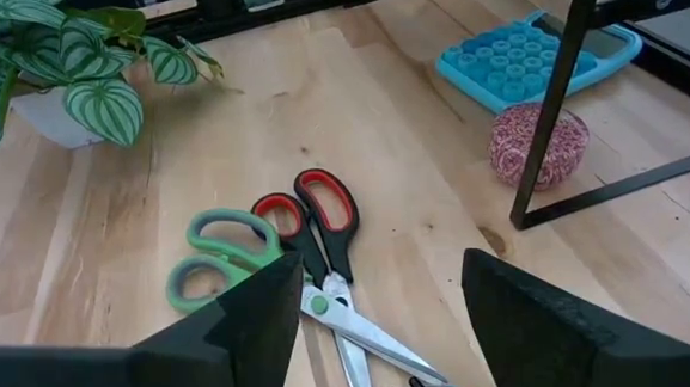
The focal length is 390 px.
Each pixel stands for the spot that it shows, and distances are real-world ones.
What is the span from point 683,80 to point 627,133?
85 millimetres

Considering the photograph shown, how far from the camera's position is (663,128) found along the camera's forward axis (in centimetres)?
30.6

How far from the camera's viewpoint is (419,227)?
27.2 cm

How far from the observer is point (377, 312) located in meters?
0.23

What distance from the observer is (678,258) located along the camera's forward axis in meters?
0.23

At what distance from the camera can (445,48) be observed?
427mm

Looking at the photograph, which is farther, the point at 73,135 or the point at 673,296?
the point at 73,135

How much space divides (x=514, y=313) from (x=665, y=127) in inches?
12.89

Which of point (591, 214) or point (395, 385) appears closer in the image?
point (395, 385)

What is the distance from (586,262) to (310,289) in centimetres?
17.2

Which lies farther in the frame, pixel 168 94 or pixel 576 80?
pixel 168 94

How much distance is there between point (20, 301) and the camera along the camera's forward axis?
0.27m

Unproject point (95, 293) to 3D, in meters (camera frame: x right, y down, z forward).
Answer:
(-0.176, 0.070, 0.270)

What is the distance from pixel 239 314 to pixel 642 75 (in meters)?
0.43

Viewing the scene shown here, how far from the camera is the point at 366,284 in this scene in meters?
0.25

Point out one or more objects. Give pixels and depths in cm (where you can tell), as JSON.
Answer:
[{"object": "plant", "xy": [57, 53], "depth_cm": 31.7}, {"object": "scissors", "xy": [307, 250]}]

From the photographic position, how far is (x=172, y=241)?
11.50 inches

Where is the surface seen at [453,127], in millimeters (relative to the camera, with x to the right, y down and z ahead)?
(95, -58, 338)
